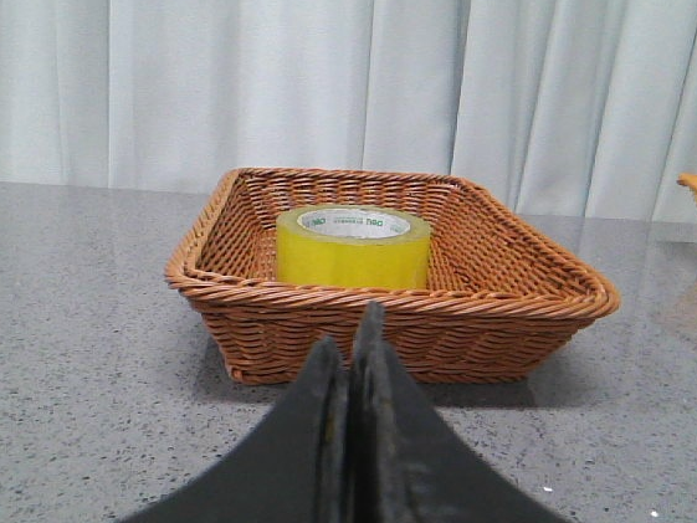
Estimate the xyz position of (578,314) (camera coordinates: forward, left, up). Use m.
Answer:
(0.304, -0.115, -0.027)

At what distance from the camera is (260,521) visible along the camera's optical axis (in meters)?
0.062

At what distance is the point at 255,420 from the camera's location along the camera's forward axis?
30.7 centimetres

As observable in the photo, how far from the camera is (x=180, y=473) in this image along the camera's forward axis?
0.266 metres

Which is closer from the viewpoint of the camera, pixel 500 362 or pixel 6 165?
pixel 500 362

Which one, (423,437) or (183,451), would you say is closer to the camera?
(423,437)

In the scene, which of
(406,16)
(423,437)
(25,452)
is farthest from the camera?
(406,16)

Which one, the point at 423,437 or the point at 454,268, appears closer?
the point at 423,437

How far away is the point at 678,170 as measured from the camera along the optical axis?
80.6 centimetres

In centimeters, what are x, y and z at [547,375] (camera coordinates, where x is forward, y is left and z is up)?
(37.1, -12.1, -6.9)

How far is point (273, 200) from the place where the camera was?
0.602 metres

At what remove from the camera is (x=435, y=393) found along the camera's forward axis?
0.341 meters

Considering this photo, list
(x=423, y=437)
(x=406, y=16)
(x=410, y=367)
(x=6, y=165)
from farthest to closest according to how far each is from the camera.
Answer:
(x=6, y=165) → (x=406, y=16) → (x=410, y=367) → (x=423, y=437)

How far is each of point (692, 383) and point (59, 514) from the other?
35.2cm

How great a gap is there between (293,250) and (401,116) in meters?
0.411

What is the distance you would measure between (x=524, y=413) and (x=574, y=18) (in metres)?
0.583

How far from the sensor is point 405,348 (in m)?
0.326

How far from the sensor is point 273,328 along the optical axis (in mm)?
309

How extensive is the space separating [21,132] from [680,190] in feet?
2.792

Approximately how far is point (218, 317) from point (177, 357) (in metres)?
0.072

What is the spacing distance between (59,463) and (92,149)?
577 mm

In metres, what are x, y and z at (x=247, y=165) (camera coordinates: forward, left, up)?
(0.782, 0.129, 0.123)

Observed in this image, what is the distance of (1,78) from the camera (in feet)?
2.409
